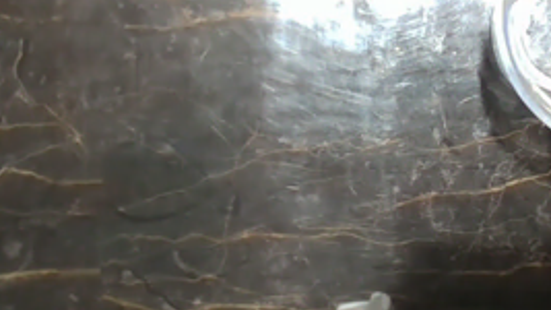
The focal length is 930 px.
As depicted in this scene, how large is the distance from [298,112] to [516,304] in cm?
13.3

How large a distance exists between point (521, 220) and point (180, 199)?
0.510 ft

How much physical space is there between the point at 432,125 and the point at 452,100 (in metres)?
0.015

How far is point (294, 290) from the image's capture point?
0.434 meters

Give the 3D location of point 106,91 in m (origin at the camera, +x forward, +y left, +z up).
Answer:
(0.439, 0.076, 0.029)

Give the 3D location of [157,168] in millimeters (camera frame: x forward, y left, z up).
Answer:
(438, 53, -6)

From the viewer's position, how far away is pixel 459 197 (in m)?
0.420

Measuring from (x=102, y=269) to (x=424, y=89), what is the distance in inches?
6.62

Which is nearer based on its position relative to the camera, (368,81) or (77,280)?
(368,81)

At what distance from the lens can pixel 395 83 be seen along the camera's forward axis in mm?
420

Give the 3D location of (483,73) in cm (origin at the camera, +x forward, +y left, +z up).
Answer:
(41.4, -9.4, 3.7)

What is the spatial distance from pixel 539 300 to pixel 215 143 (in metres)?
0.164

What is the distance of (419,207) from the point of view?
1.389ft

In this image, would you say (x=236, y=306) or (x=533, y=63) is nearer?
(x=533, y=63)

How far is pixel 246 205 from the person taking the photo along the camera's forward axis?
0.434 m

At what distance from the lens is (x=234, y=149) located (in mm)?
433

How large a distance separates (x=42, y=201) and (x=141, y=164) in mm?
48

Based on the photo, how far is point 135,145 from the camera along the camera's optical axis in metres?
0.439

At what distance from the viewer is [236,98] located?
0.430m

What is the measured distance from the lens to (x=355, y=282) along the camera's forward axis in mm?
430
